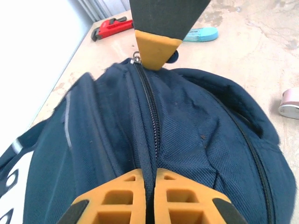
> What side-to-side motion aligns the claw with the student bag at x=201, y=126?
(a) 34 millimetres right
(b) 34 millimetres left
(a)
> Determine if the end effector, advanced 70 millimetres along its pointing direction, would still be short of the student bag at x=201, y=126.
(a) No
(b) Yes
(a)
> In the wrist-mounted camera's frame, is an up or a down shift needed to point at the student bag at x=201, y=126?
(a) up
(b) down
(a)
